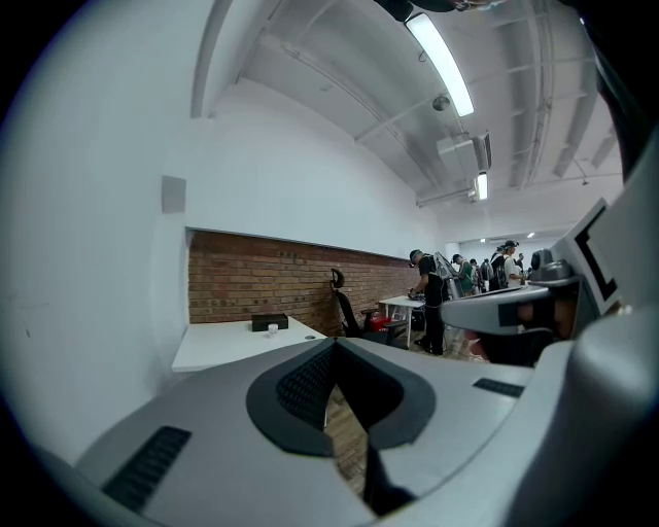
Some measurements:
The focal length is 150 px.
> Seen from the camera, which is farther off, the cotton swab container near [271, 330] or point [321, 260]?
Looks like point [321, 260].
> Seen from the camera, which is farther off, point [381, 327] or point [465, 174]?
Looks like point [465, 174].
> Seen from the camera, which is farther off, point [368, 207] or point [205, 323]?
Looks like point [368, 207].
